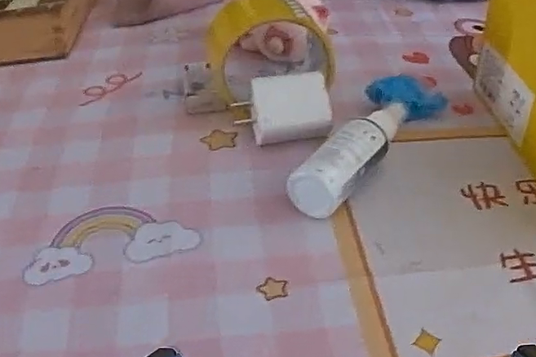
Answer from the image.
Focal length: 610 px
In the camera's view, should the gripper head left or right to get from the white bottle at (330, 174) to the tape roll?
Left.
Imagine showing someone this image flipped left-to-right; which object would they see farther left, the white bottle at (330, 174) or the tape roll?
The white bottle.
